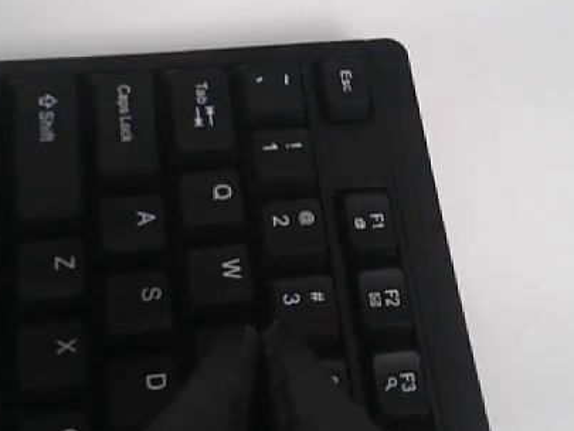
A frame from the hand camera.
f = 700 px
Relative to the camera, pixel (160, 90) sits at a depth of 17.5 centimetres.
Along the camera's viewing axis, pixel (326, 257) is 16.6 centimetres out.
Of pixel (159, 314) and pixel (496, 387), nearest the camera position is pixel (159, 314).
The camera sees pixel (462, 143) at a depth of 20.1 centimetres.
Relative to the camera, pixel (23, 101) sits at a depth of 16.7 centimetres.
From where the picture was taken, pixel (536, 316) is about 18.8 centimetres away.
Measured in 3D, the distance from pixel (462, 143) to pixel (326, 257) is 6.1 centimetres.
